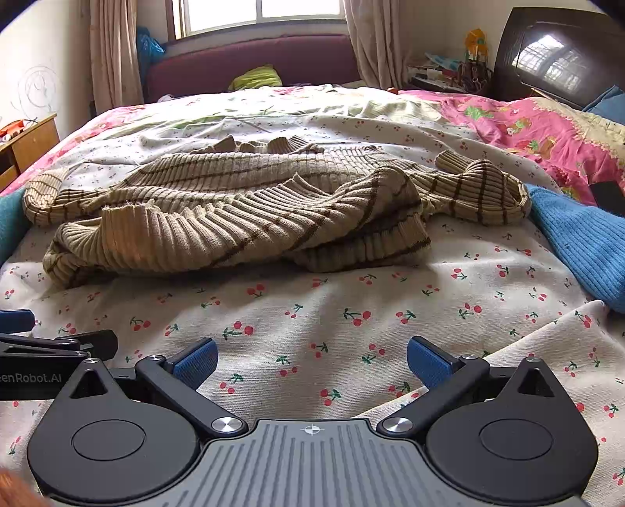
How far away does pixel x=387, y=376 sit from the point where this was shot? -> ~6.0 inches.
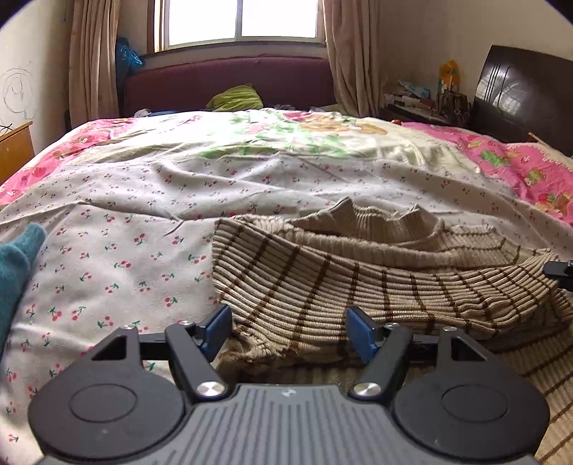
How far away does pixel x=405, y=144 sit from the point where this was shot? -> ~23.0 inches.
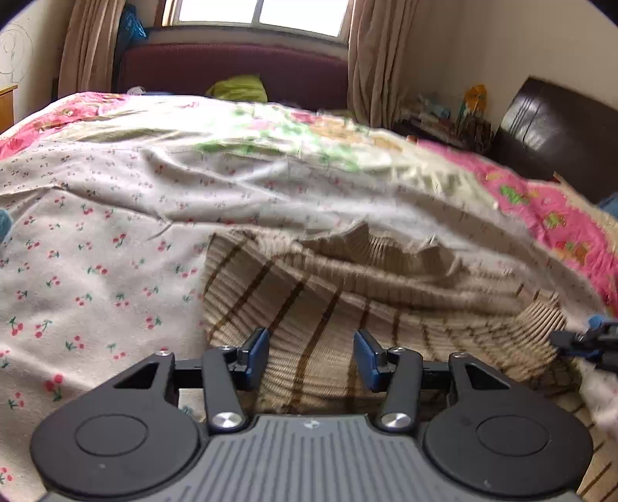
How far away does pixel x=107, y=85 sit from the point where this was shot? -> ~51.4 inches.
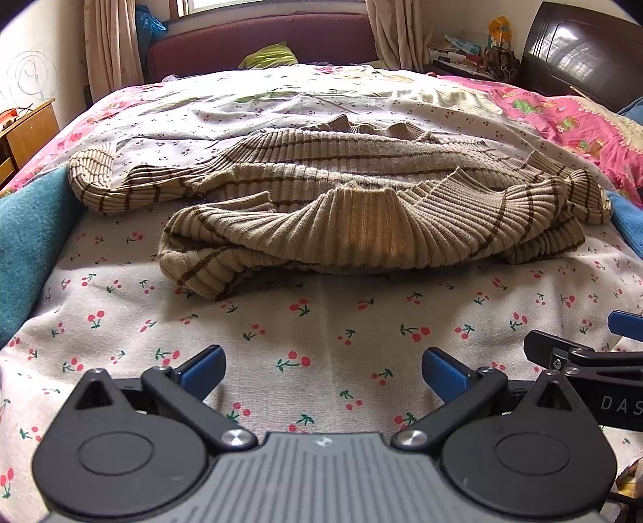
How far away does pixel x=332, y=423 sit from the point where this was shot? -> ~5.5 inches.
